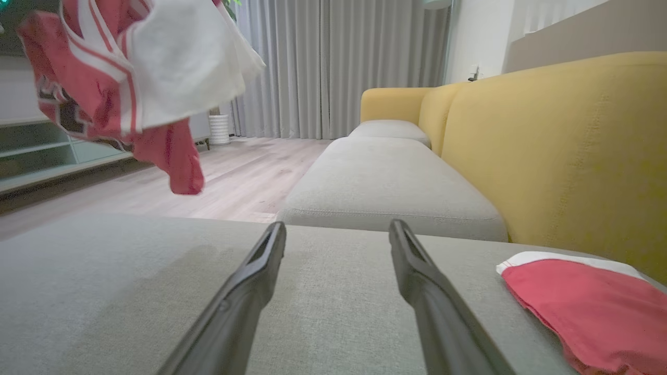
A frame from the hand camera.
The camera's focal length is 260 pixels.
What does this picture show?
It shows a gripper's view of a grey and yellow sofa in a living room, with red and white cloth items in view.
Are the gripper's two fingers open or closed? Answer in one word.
Open
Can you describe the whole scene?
A gripper with two dark fingers is held over a light grey sofa seat in a living room, with a yellow backrest along the right side. Red and white cloth hangs in the air at the upper left, and another red and white piece lies on the seat at the lower right. Behind the sofa area are a pale wood floor, a low cabinet, a potted plant and long grey curtains.
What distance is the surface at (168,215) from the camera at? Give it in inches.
The camera's distance to the surface at (168,215) comes out to 53.8 inches.
